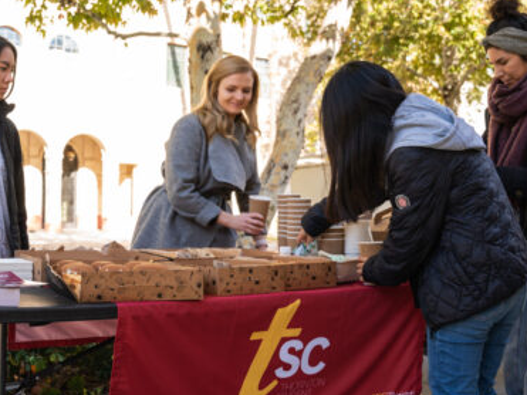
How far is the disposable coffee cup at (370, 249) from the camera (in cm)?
311.7
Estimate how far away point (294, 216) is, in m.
3.55
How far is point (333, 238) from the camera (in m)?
3.40
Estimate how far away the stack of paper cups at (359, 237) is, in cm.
331.2
